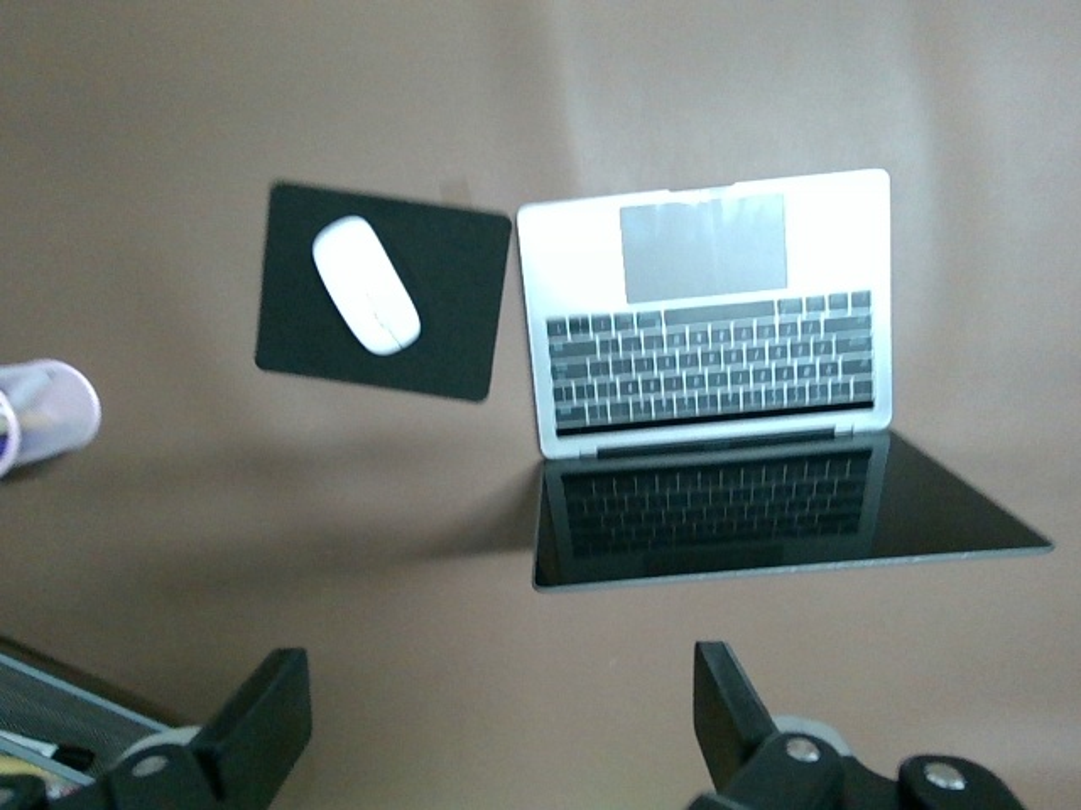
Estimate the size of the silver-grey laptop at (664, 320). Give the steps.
Real size ≈ 30.0 cm
Endpoints: (530, 334), (889, 298)
Size in the image = √((889 - 530)² + (334 - 298)²) = 361 px
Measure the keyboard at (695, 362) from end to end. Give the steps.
Real size ≈ 26.7 cm
Endpoints: (552, 376), (870, 346)
Size in the image = √((870 - 552)² + (376 - 346)²) = 319 px
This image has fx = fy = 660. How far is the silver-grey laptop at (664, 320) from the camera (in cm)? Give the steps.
Distance from the camera = focal length · real size / size in the image = 660 · 30.0 / 361 = 54.8 cm
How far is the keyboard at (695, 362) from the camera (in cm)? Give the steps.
Distance from the camera = focal length · real size / size in the image = 660 · 26.7 / 319 = 55.2 cm
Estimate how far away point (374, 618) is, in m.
0.604
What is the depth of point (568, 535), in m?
0.438
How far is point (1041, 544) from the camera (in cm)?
36.0
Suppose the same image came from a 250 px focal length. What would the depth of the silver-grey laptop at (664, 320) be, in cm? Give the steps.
Distance from the camera = focal length · real size / size in the image = 250 · 30.0 / 361 = 20.8 cm
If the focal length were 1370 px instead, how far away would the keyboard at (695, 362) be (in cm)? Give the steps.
Distance from the camera = focal length · real size / size in the image = 1370 · 26.7 / 319 = 114.7 cm
